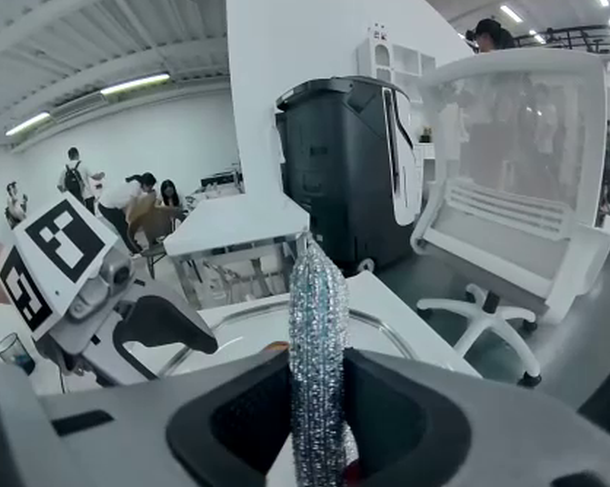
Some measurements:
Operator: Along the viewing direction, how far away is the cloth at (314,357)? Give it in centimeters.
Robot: 8.7 cm
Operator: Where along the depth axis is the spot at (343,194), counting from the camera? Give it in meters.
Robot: 1.027 m
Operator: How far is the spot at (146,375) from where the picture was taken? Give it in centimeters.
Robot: 13.8 cm
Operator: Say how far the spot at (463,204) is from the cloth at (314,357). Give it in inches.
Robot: 25.7 in
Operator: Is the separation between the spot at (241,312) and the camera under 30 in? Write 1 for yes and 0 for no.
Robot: 1
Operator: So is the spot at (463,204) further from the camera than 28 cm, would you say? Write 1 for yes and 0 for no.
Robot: 1
